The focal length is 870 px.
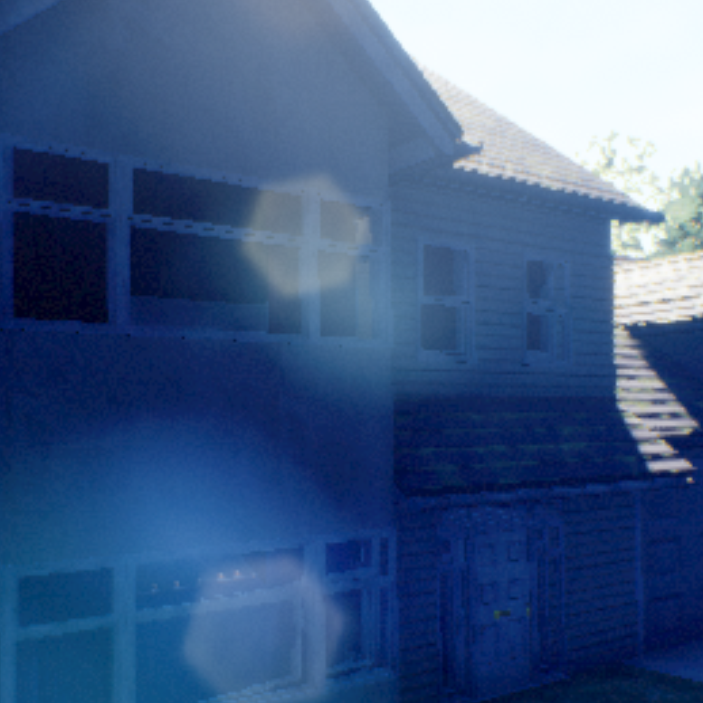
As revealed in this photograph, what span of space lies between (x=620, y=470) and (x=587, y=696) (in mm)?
3057

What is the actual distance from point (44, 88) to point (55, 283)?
64.3 inches

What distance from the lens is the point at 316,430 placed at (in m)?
8.70

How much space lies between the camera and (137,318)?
19.6 meters

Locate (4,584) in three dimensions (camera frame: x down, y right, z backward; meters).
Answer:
(1.88, -2.80, -6.68)

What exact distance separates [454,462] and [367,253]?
266 centimetres

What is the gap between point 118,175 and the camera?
7.59 m

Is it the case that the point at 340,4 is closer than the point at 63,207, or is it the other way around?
the point at 63,207

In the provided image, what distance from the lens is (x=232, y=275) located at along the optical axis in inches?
685

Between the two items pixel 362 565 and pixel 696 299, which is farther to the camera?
pixel 696 299

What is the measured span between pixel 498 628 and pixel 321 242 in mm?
6096

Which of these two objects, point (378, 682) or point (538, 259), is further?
point (538, 259)

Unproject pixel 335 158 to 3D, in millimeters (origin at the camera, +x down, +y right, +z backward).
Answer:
(-1971, -195, -9145)

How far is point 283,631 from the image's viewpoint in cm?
879

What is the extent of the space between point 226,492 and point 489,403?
16.2 ft

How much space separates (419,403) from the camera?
11066 millimetres

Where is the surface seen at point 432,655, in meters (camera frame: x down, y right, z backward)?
(3.90, 1.02, -10.97)

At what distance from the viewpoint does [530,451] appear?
11.1 metres

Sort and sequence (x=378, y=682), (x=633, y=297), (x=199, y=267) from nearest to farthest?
(x=378, y=682) → (x=199, y=267) → (x=633, y=297)

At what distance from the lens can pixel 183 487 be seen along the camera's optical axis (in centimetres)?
773

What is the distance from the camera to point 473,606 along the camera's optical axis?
11.4 meters

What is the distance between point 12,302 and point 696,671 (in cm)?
1097

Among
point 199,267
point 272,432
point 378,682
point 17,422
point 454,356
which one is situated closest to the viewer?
point 17,422
